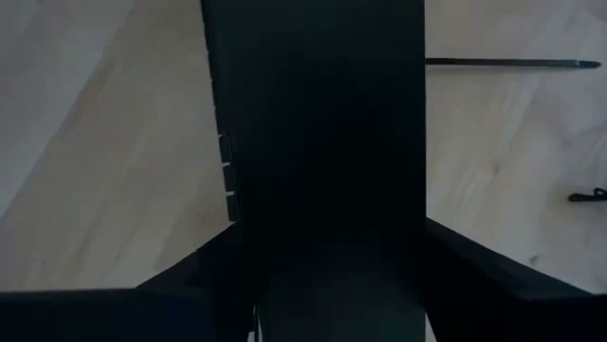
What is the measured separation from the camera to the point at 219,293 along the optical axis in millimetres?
63

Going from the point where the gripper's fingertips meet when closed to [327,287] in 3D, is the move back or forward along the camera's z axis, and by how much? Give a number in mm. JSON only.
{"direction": "back", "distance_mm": 28}

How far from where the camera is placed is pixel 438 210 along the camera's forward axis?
0.20 meters

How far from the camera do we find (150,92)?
7.28 inches

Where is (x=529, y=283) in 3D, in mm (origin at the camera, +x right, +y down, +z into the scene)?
(44, 22, 60)

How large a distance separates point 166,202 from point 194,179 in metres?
0.02

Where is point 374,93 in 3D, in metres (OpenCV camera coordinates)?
(0.016, -0.018, 0.072)

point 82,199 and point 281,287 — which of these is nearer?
point 281,287

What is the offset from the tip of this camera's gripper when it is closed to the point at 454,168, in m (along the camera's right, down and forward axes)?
(0.090, -0.021, 0.099)

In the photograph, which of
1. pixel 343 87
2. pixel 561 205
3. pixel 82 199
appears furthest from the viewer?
pixel 561 205

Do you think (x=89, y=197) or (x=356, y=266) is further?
(x=89, y=197)

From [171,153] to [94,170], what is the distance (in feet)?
0.14

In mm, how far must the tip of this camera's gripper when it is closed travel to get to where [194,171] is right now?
110

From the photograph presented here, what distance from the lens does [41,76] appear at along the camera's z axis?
0.18 metres

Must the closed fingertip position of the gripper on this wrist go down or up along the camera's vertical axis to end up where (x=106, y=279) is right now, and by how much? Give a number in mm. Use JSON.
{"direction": "down", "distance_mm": 43}

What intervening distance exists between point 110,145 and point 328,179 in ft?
0.53

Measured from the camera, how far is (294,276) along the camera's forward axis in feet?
0.26

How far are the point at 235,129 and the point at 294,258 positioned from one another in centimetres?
3.5

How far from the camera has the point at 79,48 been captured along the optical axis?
18.1 cm

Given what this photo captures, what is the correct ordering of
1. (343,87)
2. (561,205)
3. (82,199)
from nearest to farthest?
(343,87)
(82,199)
(561,205)

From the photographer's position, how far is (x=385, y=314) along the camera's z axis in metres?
0.08

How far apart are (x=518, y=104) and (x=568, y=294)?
20.4 cm

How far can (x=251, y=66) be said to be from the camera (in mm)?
70

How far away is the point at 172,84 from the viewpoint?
18.7 centimetres

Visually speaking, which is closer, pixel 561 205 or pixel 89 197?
pixel 89 197

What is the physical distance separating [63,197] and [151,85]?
3.19 inches

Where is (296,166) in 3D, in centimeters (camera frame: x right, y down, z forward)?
(-0.2, -0.1, 7.5)
